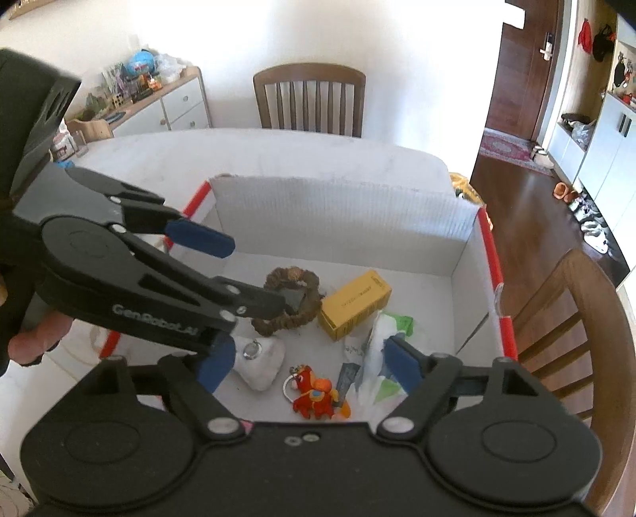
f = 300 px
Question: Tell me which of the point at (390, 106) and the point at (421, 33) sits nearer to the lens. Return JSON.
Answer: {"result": "point at (421, 33)"}

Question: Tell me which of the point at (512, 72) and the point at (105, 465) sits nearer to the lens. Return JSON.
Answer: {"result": "point at (105, 465)"}

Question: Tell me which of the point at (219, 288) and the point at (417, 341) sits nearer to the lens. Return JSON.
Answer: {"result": "point at (219, 288)"}

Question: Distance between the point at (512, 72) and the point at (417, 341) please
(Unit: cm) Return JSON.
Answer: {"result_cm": 289.8}

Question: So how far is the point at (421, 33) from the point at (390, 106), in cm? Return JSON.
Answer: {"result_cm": 35.8}

